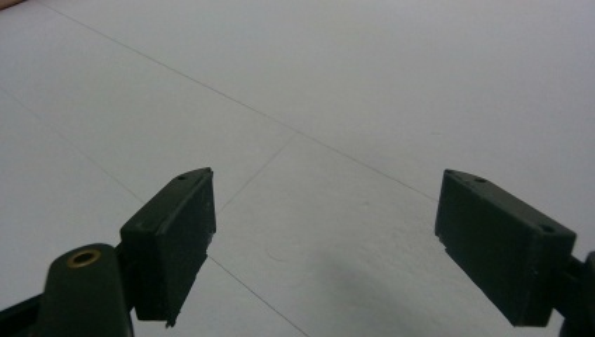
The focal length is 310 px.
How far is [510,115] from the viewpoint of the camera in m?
0.200

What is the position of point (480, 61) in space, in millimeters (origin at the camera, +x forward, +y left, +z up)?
(237, -144, 84)

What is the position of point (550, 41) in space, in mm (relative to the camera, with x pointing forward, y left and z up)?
(250, -210, 105)

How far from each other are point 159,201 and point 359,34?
246 mm

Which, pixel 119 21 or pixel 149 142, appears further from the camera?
pixel 119 21

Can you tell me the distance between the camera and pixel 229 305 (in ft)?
0.448

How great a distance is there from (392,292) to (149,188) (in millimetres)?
142

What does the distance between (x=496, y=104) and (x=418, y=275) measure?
139 millimetres

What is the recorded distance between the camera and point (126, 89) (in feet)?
0.764

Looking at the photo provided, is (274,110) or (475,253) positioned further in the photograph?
(274,110)

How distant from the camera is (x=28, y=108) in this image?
0.223 meters

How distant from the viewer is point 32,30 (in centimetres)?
29.0

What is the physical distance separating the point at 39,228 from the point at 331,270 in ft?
0.518

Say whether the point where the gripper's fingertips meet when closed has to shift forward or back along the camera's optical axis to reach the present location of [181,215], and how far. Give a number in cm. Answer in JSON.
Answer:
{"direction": "back", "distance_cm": 4.1}

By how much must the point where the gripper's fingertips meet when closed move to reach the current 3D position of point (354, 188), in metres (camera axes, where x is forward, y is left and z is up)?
(0.058, -0.023, -0.005)

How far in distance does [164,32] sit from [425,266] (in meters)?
0.286

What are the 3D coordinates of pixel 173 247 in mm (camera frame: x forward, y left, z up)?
(67, 27, -18)

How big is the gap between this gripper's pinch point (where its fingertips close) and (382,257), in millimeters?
59

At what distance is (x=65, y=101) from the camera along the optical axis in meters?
0.226

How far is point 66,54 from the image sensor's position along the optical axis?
0.868 ft

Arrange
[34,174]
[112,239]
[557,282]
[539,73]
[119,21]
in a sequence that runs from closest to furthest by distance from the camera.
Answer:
[557,282] → [112,239] → [34,174] → [539,73] → [119,21]

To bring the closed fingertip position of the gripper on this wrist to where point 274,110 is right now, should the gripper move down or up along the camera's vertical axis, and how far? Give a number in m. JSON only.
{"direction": "up", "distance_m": 0.047}

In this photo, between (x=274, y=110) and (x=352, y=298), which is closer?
(x=352, y=298)

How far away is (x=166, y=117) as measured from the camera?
212 millimetres

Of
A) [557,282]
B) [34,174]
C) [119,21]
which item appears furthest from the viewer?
[119,21]

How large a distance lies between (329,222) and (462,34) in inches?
8.56

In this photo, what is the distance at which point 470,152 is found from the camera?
0.183m
